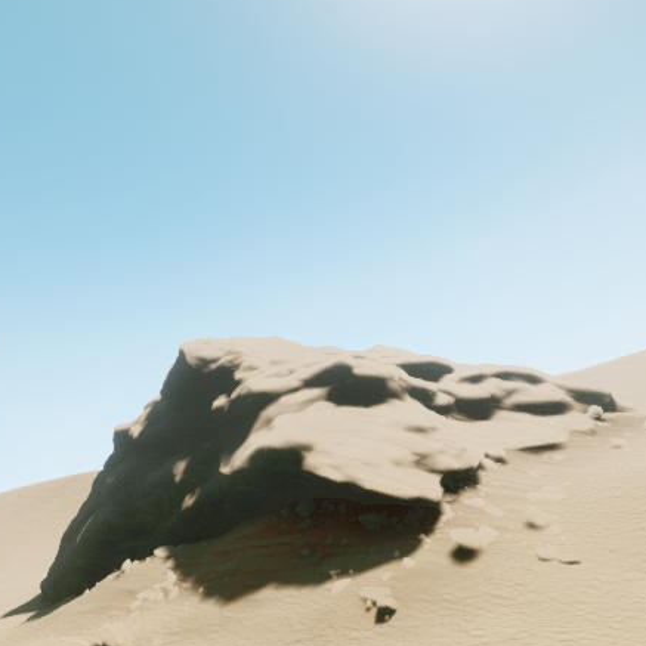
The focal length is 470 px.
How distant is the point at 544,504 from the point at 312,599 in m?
13.9

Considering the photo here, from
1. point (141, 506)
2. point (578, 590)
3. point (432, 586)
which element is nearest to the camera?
point (578, 590)

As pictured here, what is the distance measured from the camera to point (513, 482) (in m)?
30.6

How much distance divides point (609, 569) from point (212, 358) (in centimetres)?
3817

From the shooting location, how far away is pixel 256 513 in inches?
1284

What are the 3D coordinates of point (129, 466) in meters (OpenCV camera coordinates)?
(-19.38, 14.43, 44.61)

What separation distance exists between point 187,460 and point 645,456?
32855 mm

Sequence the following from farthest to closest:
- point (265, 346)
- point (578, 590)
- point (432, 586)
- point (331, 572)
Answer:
point (265, 346) → point (331, 572) → point (432, 586) → point (578, 590)

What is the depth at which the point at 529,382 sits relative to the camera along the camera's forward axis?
4456 centimetres

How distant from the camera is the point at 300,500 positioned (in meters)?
30.2

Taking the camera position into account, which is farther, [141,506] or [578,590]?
[141,506]

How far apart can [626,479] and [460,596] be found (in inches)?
545

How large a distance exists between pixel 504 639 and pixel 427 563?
6147mm

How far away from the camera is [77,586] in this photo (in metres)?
36.7

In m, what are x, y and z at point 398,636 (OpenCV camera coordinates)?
(2.78, 12.13, 18.39)

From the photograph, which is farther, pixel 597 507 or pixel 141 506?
pixel 141 506

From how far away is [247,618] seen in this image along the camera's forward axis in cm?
2237

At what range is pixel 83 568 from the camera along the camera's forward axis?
124 ft

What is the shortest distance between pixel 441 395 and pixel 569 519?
16471mm

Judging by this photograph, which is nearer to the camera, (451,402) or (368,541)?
(368,541)

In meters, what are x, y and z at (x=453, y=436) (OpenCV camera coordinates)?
(8.31, 7.64, 32.28)

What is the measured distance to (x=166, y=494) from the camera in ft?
124

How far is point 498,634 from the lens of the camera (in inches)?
674
